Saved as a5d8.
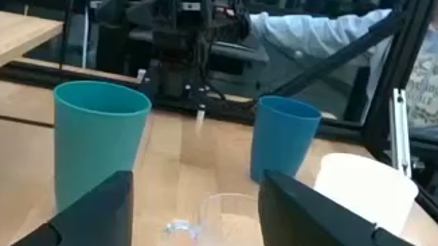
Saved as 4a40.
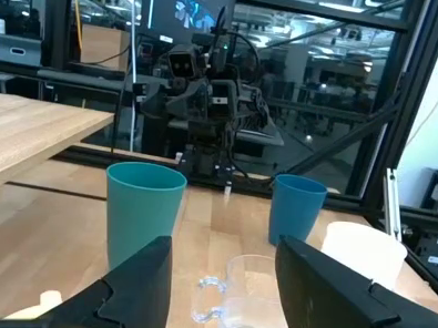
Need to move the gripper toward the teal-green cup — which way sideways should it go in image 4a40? left
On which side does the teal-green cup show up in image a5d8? left
